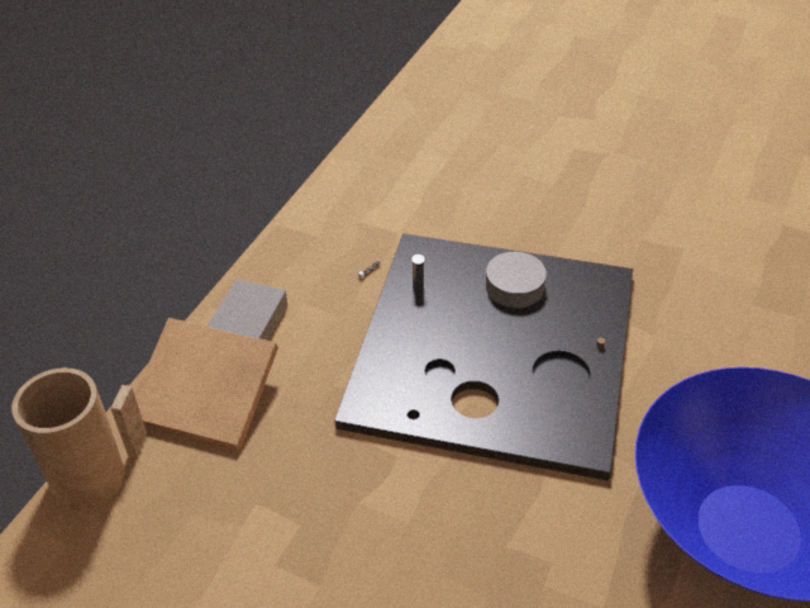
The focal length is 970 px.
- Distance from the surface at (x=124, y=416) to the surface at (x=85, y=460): 4.5 cm
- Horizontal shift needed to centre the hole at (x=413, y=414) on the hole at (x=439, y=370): 4.8 cm
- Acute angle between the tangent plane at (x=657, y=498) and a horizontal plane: 53°
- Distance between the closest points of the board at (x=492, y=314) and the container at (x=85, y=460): 15.6 cm
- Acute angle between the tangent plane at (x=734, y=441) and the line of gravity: 42°
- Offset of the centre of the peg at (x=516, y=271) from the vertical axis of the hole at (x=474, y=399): 12.7 cm
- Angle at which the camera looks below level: 46°
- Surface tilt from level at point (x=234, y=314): 0°
